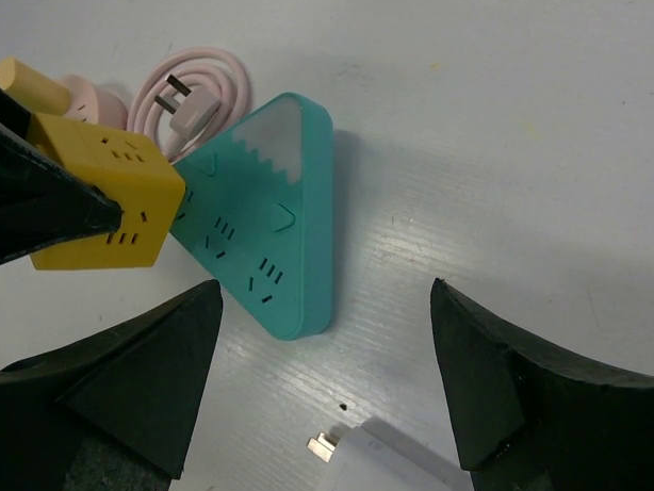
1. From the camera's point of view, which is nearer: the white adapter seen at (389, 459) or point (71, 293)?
the white adapter seen at (389, 459)
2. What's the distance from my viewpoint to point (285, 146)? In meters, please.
0.225 m
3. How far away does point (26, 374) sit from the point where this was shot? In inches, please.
2.7 in
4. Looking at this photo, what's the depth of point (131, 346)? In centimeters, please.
8.9 cm
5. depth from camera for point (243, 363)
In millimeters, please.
263 mm
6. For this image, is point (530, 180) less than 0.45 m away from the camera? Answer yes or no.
yes
